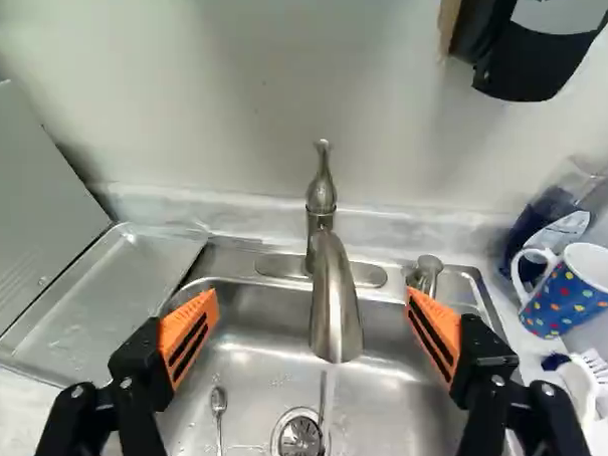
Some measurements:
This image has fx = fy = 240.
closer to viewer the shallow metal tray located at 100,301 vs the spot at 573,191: the spot at 573,191
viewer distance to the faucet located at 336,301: 209 millimeters
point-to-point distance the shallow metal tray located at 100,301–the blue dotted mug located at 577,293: 743 millimeters
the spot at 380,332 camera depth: 465 millimeters
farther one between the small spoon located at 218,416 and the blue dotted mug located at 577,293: the small spoon
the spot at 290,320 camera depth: 502 millimeters
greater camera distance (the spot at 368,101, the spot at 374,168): the spot at 374,168
